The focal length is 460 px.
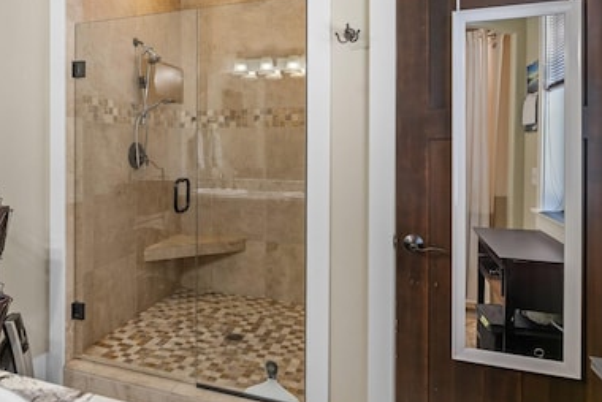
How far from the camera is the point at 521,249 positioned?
1.82 meters

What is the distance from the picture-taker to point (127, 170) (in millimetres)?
2643

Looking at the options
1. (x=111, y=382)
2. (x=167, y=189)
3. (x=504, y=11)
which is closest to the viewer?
(x=504, y=11)

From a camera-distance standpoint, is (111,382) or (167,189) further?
(167,189)

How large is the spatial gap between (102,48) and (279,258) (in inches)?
61.8

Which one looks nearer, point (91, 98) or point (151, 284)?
point (91, 98)

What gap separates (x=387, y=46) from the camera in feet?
5.87

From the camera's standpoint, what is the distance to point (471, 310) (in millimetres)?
1857

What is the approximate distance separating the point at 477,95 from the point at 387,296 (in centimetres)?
81

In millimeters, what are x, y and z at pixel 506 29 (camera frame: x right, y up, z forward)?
(708, 615, 1731)

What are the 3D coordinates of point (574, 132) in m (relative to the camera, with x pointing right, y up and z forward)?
(0.89, 0.24, 1.71)

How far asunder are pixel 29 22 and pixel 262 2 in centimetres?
123

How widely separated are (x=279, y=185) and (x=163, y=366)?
3.74 ft

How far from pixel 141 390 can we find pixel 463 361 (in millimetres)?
1404

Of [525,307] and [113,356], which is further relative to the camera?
[113,356]

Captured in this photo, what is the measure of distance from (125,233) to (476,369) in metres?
1.89

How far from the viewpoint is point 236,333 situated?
2744 millimetres

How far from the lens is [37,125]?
2213mm

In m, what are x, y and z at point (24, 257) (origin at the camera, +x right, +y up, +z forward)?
(-1.40, -0.29, 2.19)

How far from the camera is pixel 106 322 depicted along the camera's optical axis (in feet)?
8.69

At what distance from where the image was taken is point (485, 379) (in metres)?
1.87

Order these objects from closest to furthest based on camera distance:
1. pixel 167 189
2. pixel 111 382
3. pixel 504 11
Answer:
pixel 504 11 → pixel 111 382 → pixel 167 189

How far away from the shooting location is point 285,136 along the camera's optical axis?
2.64 meters
